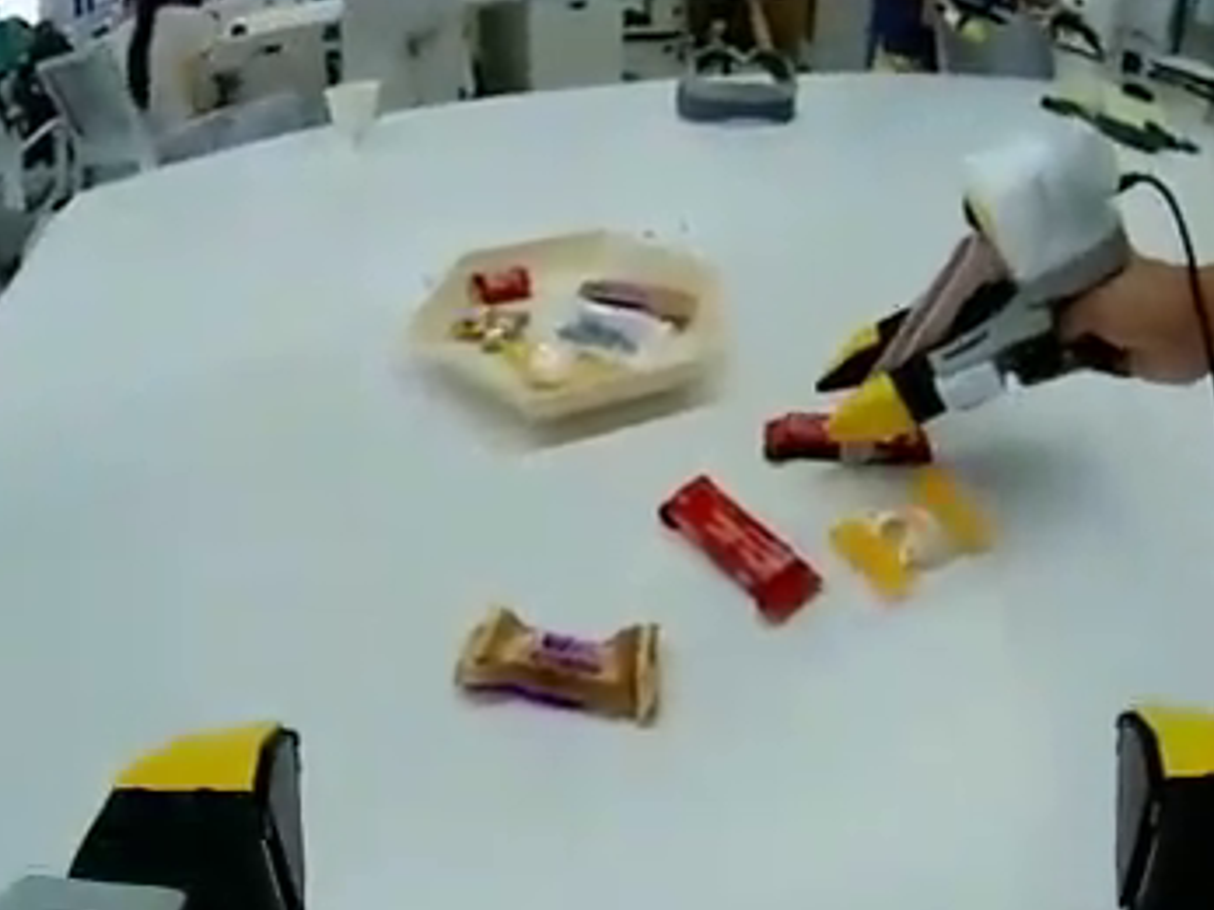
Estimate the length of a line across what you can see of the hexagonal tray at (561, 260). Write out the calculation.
Real span ≈ 20.8 cm
Edge pixels: (415, 353), (722, 301)
Span in pixels = √((722 − 415)² + (353 − 301)²) = 311 px
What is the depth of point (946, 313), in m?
0.359
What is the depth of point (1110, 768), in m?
0.250
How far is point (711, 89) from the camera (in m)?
0.947
